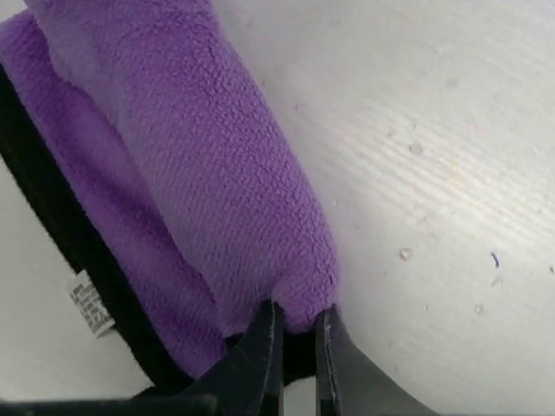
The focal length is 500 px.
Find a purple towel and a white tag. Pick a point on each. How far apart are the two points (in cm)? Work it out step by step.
Purple towel: at (152, 117), depth ≈ 13.7 cm
White tag: at (84, 295), depth ≈ 17.5 cm
Difference in the image plane ≈ 6.3 cm
Depth difference = 17.5 - 13.7 = 3.8 cm
Total distance = √(difference in the image plane² + depth difference²) = √(6.3² + 3.8²) = 7.4 cm
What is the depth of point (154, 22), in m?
0.138
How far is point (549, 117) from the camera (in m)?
0.167
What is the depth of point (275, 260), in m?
0.136
